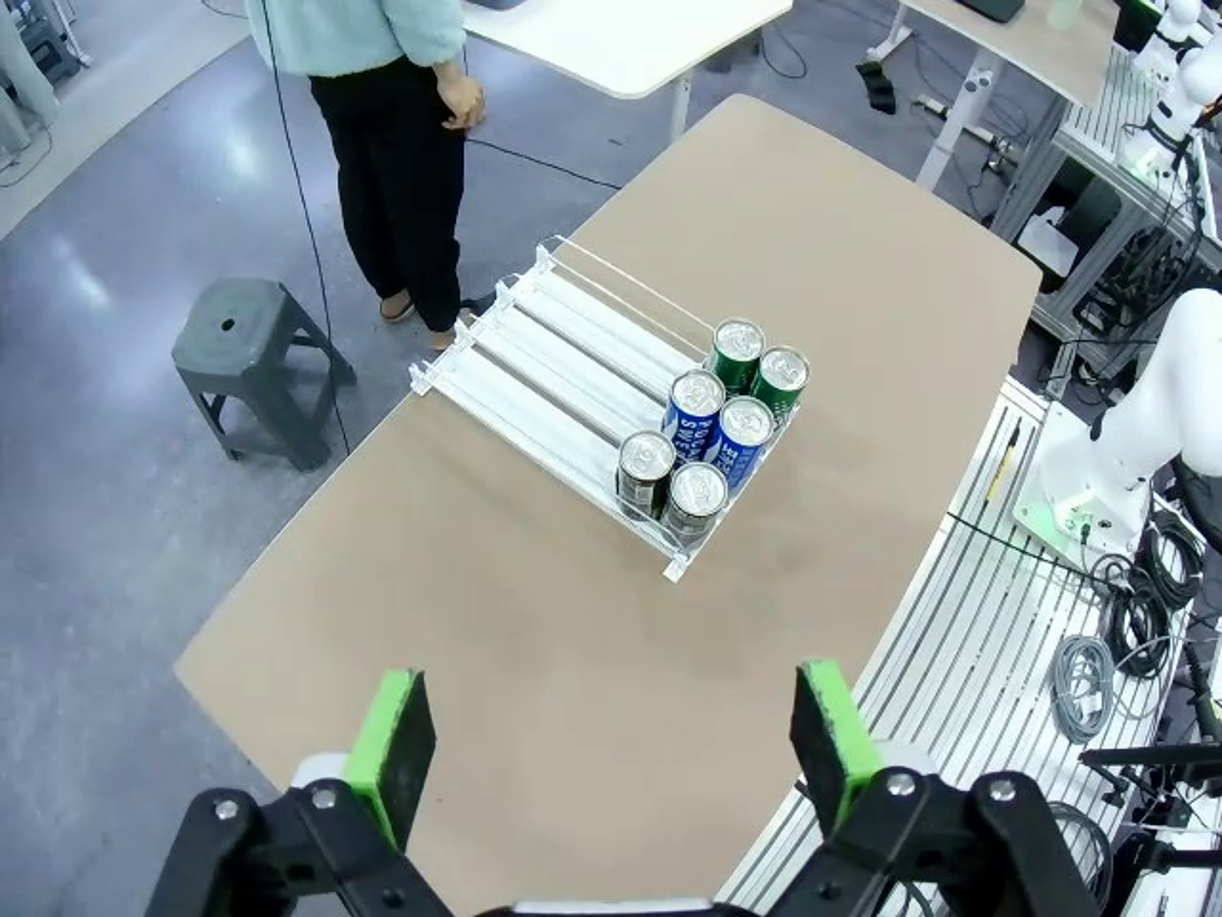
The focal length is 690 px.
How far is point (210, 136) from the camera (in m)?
2.216
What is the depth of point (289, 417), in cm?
150.0
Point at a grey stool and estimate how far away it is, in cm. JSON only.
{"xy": [239, 333], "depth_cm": 135.3}
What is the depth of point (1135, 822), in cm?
69.7
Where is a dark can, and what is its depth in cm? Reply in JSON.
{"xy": [646, 453], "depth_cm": 62.5}
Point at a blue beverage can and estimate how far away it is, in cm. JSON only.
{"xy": [697, 392], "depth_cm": 63.4}
